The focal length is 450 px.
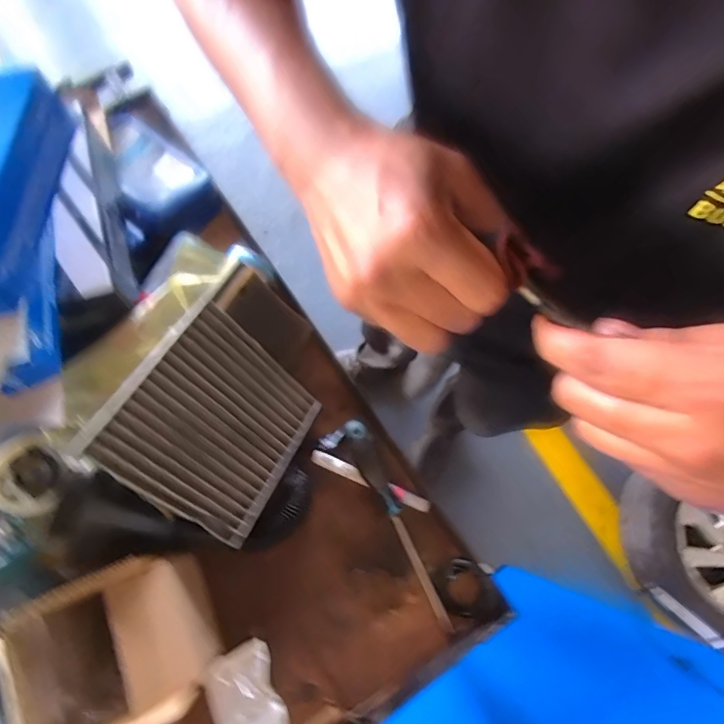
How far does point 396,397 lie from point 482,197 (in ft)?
4.02

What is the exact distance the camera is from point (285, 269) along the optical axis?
1.55 metres

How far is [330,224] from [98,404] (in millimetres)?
346

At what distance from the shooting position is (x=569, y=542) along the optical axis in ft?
4.27

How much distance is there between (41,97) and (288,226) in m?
1.16

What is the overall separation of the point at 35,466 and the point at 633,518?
1448 millimetres

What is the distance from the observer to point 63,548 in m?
0.42

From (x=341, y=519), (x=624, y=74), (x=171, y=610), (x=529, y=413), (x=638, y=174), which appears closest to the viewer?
(x=624, y=74)

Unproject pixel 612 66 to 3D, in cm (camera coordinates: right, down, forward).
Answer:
(10.5, -12.4, 18.7)

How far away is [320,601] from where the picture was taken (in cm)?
50.0

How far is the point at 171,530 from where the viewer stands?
0.46 meters

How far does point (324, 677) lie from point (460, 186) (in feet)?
1.61

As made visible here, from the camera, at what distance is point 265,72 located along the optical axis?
0.24 metres

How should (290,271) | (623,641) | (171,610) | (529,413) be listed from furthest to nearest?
(290,271) → (529,413) → (623,641) → (171,610)

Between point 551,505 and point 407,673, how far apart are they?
1049 millimetres

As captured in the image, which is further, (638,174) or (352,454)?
(352,454)

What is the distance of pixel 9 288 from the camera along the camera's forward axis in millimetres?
352

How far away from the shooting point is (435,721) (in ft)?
2.15

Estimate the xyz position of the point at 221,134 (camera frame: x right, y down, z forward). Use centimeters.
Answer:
(-51.8, -83.7, 164.6)

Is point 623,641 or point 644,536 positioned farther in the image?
point 644,536

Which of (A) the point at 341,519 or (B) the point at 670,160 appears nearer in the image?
(B) the point at 670,160

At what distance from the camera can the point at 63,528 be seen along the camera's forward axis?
0.41 m

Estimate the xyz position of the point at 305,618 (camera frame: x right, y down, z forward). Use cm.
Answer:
(-6.1, 28.1, 49.1)
